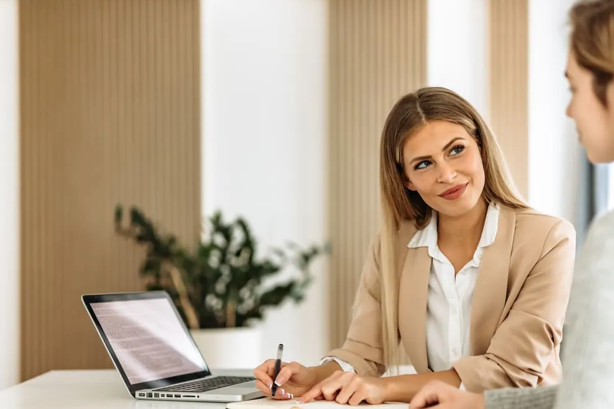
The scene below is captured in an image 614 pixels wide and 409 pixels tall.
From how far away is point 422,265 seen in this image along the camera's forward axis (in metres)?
1.97

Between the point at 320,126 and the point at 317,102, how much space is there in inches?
6.4

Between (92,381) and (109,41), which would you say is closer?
(92,381)

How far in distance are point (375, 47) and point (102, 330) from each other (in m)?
3.73

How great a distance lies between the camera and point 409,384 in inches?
64.9

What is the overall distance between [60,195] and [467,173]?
383 cm

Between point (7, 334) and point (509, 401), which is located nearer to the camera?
point (509, 401)

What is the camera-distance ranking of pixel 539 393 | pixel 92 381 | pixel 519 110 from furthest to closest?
pixel 519 110
pixel 92 381
pixel 539 393

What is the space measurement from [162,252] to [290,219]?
869 millimetres

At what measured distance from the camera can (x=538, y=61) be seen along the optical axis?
516 cm

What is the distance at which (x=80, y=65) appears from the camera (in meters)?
5.21

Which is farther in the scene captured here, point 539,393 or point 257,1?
point 257,1

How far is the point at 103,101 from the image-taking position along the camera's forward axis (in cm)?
520

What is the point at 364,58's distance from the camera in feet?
16.9

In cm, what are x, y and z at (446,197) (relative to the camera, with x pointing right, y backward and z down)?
(33, -193, -2)

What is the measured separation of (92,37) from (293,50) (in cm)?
131

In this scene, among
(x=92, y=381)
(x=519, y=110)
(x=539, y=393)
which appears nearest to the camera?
(x=539, y=393)

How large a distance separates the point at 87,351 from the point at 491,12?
3.39 metres

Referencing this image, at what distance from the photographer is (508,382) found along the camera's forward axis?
5.48ft

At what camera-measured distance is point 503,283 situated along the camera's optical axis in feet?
5.96

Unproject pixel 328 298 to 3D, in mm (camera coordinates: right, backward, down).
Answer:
(136, -5124, 600)

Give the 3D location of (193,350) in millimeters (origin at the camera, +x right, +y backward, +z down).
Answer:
(-293, -2066, 377)

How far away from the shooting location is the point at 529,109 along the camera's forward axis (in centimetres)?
507
